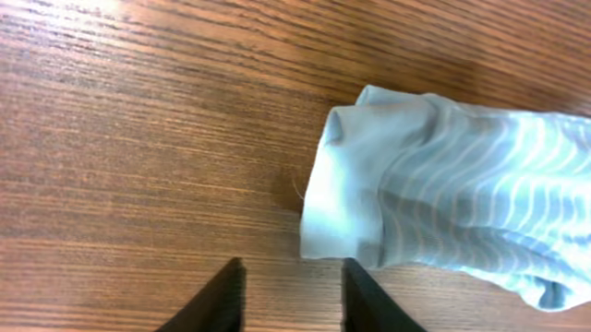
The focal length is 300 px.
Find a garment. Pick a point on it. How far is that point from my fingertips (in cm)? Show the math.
Where the fingertips would meet: at (293, 272), depth ≈ 9.5 cm
Garment: at (450, 184), depth ≈ 12.9 cm
Forward = object depth - fingertip depth = 12.9 - 9.5 = 3.4 cm
Right of the fingertips ≈ 6.7 cm
Down from the fingertips ≈ -2.6 cm
Straight-line distance = √(forward² + right² + down²) = √(3.4² + 6.7² + (-2.6)²) = 8.0 cm
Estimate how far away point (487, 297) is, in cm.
18.6
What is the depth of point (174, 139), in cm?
11.4
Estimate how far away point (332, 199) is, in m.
0.111
